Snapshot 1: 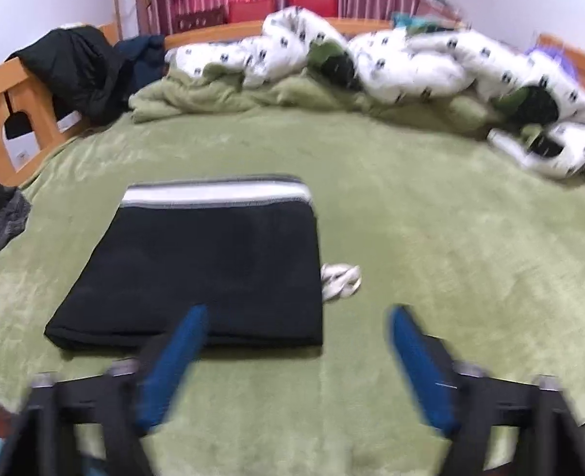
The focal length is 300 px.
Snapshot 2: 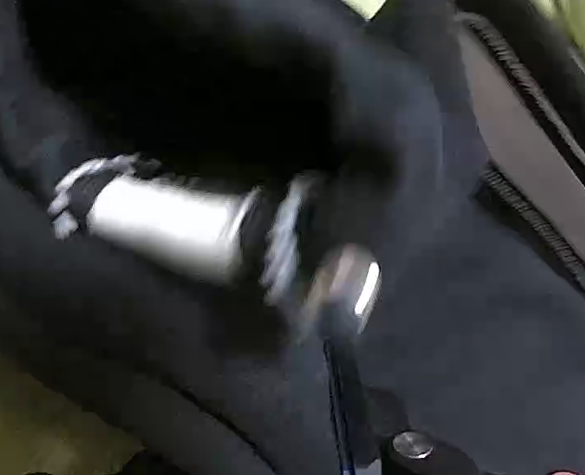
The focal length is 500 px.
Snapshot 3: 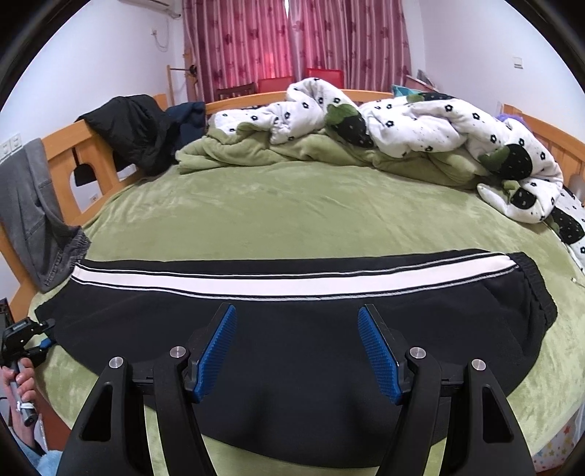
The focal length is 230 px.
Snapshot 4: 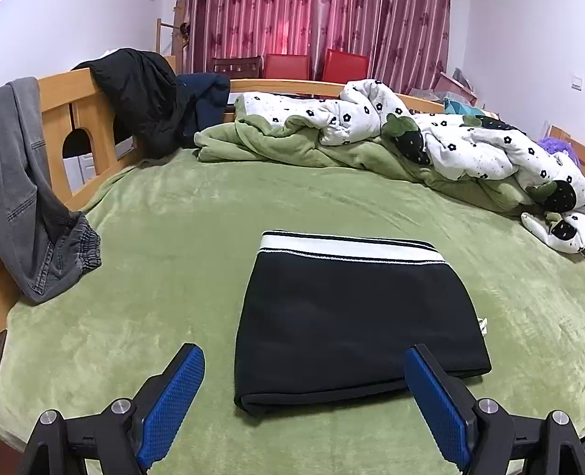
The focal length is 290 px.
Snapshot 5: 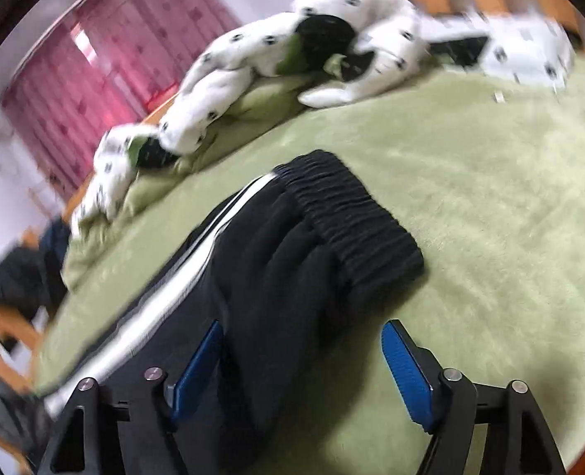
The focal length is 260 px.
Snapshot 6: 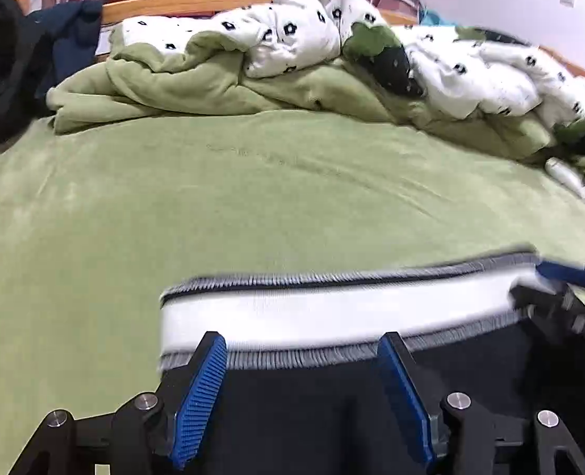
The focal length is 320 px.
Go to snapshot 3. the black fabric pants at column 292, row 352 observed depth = 233 mm
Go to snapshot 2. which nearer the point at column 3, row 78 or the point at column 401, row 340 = the point at column 3, row 78
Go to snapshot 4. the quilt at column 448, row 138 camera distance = 763 mm
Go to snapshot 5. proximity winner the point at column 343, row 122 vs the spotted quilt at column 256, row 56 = the point at column 343, row 122
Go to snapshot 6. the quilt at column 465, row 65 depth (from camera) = 508 mm
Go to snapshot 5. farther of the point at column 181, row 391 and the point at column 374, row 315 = the point at column 374, row 315
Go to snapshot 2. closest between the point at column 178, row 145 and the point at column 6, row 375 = the point at column 6, row 375
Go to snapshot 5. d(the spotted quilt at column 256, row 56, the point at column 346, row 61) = 202 mm
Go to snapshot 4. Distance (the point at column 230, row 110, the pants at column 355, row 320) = 1040 mm
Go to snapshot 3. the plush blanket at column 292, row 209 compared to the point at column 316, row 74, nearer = the plush blanket at column 292, row 209
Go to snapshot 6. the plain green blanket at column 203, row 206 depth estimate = 339 mm
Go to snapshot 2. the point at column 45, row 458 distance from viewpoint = 90 mm
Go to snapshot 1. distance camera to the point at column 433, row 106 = 684 mm
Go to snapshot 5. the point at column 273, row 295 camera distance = 141 mm
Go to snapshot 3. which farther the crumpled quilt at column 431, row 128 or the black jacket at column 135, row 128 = the black jacket
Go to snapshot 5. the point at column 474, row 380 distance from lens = 88 mm
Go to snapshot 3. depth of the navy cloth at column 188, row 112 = 856 mm
